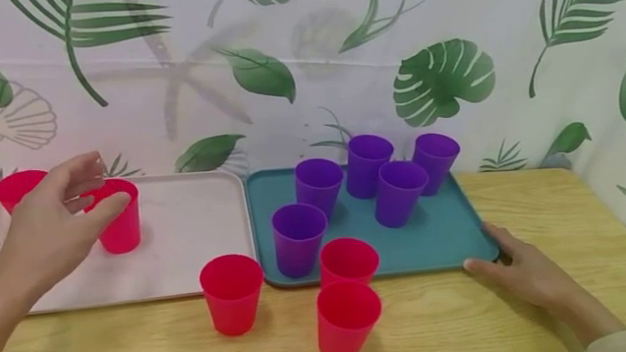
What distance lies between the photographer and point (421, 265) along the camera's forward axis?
2.098 feet

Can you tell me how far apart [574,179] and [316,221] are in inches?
18.71

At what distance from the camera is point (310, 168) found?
0.61 meters

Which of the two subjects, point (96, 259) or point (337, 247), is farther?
point (96, 259)

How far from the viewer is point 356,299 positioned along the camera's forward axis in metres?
0.47

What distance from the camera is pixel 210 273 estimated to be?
0.49m

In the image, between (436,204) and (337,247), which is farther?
(436,204)

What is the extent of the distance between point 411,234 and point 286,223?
199mm

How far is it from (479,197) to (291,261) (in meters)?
0.32

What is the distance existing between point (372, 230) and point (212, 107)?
27.2 cm

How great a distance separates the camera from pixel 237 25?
1.855ft

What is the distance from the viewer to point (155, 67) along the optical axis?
1.928 feet

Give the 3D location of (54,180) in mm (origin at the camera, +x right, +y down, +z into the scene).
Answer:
(-213, 4, 424)

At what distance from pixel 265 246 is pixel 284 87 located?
21.8cm

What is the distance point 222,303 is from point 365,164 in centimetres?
28.3

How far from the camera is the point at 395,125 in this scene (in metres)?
0.71

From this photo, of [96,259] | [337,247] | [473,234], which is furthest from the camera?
[473,234]

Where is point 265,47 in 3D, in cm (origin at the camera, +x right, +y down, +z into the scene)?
(-5.4, -16.3, 59.0)

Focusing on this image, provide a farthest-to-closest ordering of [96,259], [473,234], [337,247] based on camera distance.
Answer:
[473,234]
[96,259]
[337,247]

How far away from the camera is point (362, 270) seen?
1.638 feet

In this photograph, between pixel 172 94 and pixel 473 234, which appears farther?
pixel 473 234

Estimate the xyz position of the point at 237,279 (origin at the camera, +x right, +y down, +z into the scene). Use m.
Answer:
(-0.072, 0.110, 0.489)

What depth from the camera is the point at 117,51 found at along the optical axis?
0.56 m
